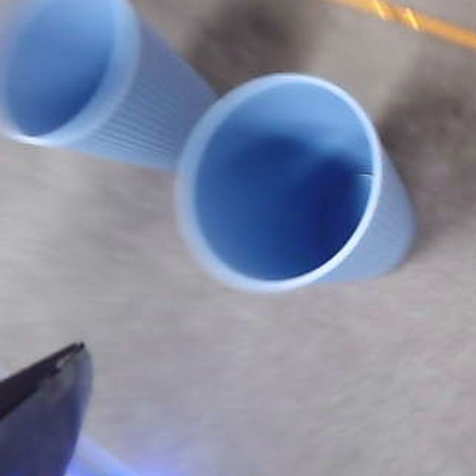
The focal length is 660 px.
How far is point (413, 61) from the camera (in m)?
0.352
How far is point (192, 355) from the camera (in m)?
0.372
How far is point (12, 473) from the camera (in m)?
0.100
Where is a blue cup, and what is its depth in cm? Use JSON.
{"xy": [80, 76], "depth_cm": 35.3}
